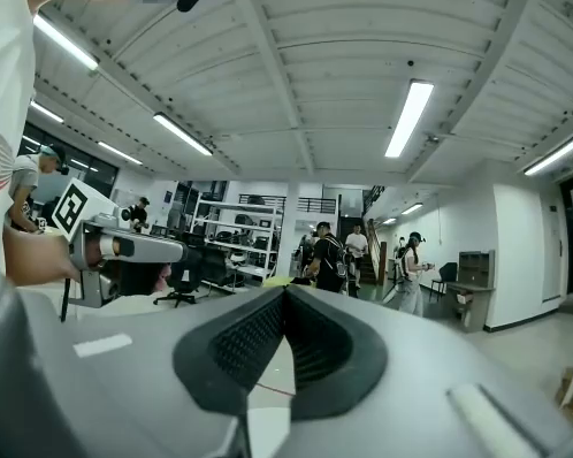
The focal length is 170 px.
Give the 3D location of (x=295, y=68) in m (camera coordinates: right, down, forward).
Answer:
(0.091, -1.682, 1.375)

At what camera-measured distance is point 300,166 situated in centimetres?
373.7

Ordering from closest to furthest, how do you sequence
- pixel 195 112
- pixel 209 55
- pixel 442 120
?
pixel 209 55
pixel 442 120
pixel 195 112

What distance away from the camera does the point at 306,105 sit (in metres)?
1.92

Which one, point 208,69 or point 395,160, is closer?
point 208,69

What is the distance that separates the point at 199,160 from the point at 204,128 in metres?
1.63

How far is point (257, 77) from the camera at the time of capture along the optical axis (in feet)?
5.05

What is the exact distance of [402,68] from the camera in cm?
109.4

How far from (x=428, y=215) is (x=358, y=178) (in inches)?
105.31

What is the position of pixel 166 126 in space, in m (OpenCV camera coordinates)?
(-1.798, -1.458, 1.985)

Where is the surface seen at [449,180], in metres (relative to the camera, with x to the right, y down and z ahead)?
(3.712, -0.975, 2.980)

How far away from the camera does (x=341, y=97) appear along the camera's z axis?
5.512 ft

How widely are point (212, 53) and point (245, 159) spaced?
2.56 m

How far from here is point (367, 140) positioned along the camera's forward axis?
2446 millimetres

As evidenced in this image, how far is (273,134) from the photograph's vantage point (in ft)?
8.73

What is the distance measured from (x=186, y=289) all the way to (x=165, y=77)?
296.0 cm

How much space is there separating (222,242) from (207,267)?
3.609 ft

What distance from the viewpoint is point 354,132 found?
229.9 centimetres

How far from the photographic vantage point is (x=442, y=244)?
3.50 m

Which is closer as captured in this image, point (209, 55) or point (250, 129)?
point (209, 55)

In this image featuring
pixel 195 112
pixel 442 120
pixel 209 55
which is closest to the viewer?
pixel 209 55

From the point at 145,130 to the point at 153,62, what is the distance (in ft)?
6.75

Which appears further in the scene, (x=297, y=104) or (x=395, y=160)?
(x=395, y=160)
